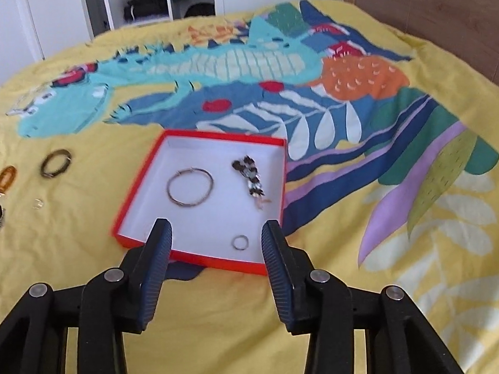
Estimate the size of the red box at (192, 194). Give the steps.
True size ≈ 21.6 cm
Edges: (131, 186), (283, 208)
Size in pixels = √((283 − 131)² + (208 − 186)²) = 154 px
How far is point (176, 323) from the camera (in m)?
0.244
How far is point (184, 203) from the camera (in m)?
0.370
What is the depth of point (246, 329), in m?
0.235
